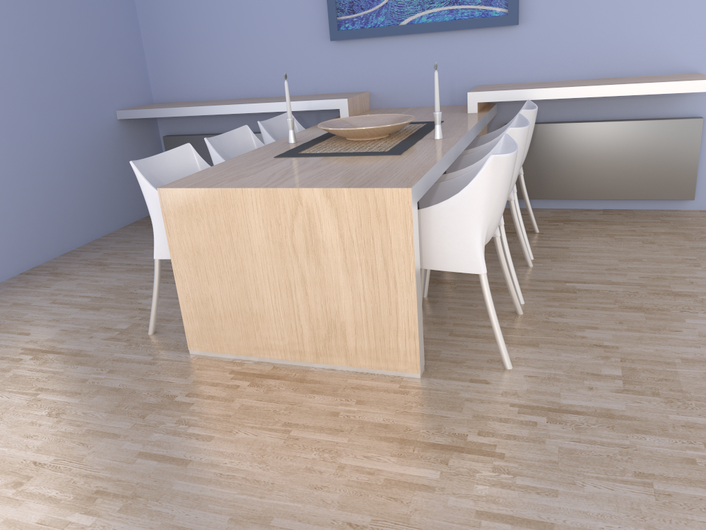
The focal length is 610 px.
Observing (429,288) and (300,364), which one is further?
(429,288)

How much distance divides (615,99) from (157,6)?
334cm

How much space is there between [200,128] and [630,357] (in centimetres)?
372

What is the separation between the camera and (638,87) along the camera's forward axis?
3.35 metres

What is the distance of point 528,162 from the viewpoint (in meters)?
4.05

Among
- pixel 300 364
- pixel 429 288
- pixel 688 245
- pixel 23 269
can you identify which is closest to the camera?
pixel 300 364

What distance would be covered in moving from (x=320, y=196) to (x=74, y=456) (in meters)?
1.18

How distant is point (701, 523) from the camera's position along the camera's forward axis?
1514 millimetres

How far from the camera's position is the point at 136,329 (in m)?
2.87

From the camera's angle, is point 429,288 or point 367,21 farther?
point 367,21

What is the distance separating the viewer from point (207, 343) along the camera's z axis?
254cm

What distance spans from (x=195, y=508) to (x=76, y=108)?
3338 mm

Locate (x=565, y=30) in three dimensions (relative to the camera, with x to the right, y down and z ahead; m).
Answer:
(1.31, -1.45, 3.78)

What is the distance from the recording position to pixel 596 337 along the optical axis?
2443 mm

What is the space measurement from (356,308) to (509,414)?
64 centimetres

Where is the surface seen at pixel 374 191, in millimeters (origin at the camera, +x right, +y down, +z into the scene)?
(73, -247, 2056)

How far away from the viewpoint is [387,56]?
4.19 metres

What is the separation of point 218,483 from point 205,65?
366cm

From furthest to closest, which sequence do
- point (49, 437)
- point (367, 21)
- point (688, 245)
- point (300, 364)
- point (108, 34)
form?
1. point (108, 34)
2. point (367, 21)
3. point (688, 245)
4. point (300, 364)
5. point (49, 437)

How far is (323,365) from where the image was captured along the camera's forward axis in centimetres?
238

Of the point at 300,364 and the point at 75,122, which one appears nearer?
the point at 300,364

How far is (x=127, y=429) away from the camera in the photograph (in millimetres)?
2100

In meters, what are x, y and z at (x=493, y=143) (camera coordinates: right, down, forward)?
(0.70, -0.60, 3.04)
